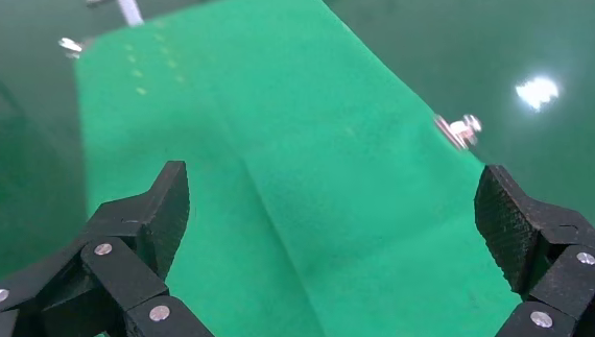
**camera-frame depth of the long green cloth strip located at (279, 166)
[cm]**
74.1

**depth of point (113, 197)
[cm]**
75.6

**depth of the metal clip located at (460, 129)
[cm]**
73.3

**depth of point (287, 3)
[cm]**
105.5

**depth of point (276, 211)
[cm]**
68.5

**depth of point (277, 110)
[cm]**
82.7

